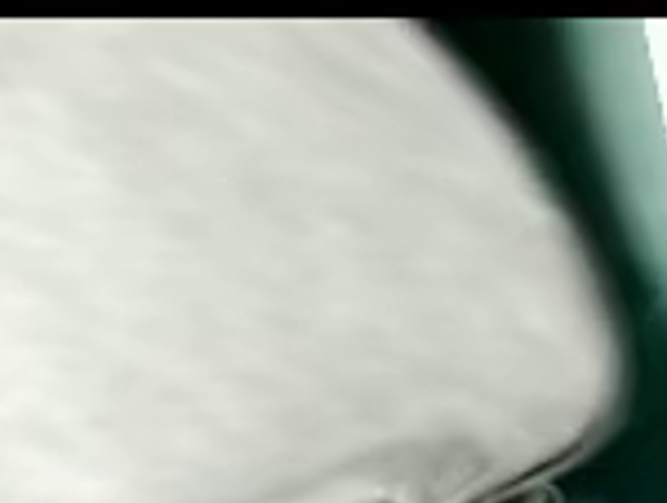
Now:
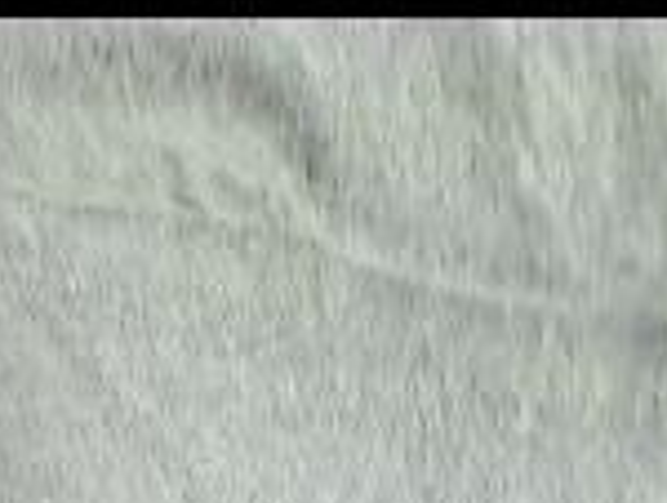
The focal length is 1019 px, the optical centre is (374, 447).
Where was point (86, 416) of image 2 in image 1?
out of view
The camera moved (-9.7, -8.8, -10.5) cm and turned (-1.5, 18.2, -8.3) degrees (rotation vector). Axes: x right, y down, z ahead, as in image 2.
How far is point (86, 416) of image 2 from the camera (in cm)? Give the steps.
Same point in image 1: out of view, so can't triangulate
Depth by eye ≈ 28.7 cm
